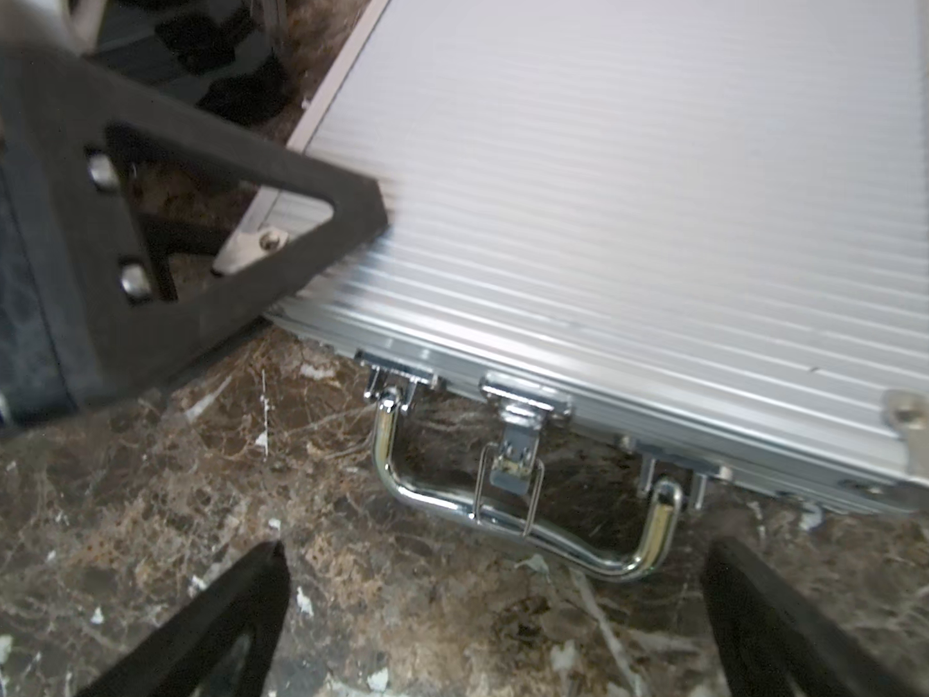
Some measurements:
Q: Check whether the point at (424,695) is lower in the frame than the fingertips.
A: yes
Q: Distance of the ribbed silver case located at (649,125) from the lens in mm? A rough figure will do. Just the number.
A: 138
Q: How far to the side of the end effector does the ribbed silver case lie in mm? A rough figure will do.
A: right by 48
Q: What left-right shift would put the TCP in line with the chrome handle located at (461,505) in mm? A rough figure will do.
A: left by 13
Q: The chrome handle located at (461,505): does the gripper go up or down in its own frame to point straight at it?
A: down
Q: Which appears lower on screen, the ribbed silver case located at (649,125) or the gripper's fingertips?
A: the gripper's fingertips
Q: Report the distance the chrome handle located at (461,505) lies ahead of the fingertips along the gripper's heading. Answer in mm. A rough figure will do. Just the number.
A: 47
